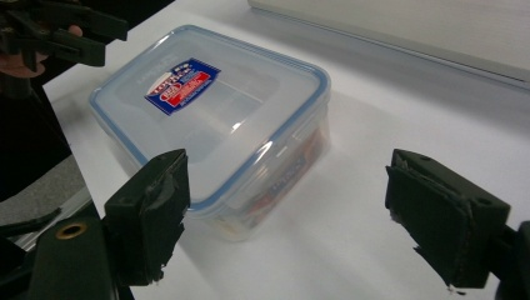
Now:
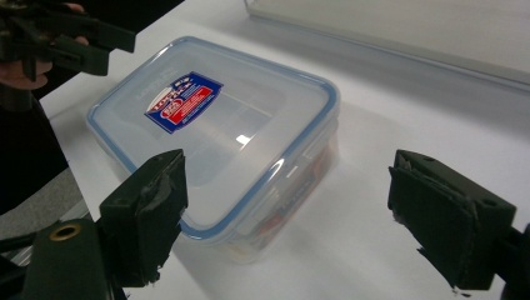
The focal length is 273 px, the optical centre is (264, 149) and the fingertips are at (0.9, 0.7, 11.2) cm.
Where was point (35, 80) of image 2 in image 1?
[35, 69]
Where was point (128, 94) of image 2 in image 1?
[129, 78]
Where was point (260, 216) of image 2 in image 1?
[251, 192]
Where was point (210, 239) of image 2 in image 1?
[201, 211]
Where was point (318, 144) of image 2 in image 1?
[307, 127]
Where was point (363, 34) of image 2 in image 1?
[360, 27]
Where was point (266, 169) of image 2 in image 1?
[256, 150]
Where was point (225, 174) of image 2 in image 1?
[217, 153]
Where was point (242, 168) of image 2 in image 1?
[233, 149]
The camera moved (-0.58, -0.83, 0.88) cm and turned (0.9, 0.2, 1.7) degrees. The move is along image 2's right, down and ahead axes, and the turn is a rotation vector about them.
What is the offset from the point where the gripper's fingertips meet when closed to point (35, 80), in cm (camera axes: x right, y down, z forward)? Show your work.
Same point in image 1: (35, 69)
Lens distortion: small
Corrected for the turn = (35, 69) rotated by (-0.9, -0.2, -1.7) degrees = (32, 80)
Parallax in x = 32 - 35 = -3 px, too small to triangulate
Depth: about 24.7 cm
Right of the camera: about -21.0 cm
Down from the camera: about -6.3 cm
From the fingertips = (right, down, depth) - fingertips = (-21.0, -6.3, 24.7) - (0.9, 0.7, 11.2) = (-21.9, -7.0, 13.5) cm
Would the fingertips close on that exact spot? no
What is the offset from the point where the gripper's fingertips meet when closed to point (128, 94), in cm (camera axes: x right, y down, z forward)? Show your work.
Same point in image 1: (129, 78)
Lens distortion: small
Corrected for the turn = (129, 78) rotated by (-0.9, -0.2, -1.7) degrees = (126, 86)
Parallax in y = 86 - 94 = -8 px, too small to triangulate
Depth: about 22.8 cm
Right of the camera: about -11.5 cm
Down from the camera: about -4.7 cm
From the fingertips = (right, down, depth) - fingertips = (-11.5, -4.7, 22.8) - (0.9, 0.7, 11.2) = (-12.4, -5.4, 11.6) cm
Would the fingertips close on that exact spot? no
